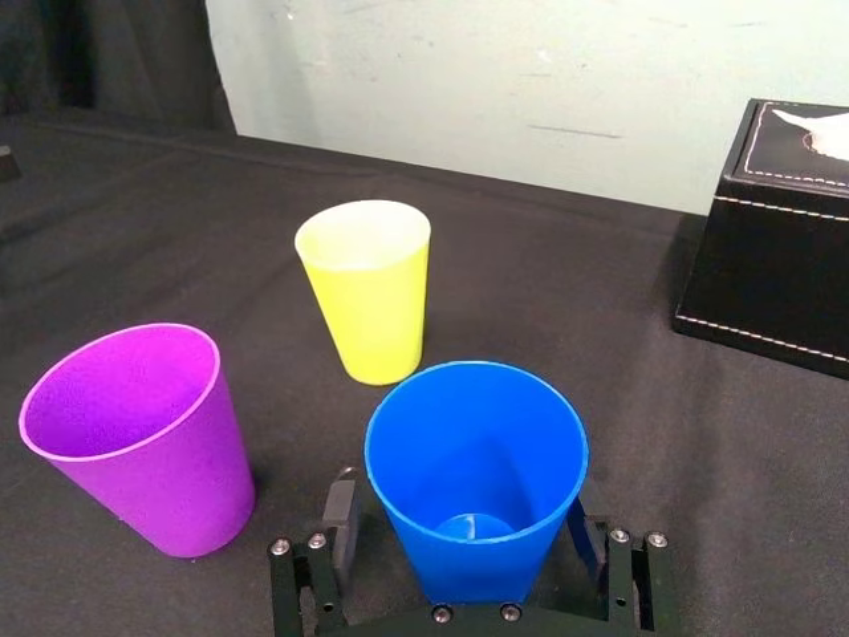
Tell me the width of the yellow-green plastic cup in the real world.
Just about 2.1 in.
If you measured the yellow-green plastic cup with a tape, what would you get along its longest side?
About 3.8 in, I think.
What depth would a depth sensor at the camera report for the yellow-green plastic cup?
9.2 in.
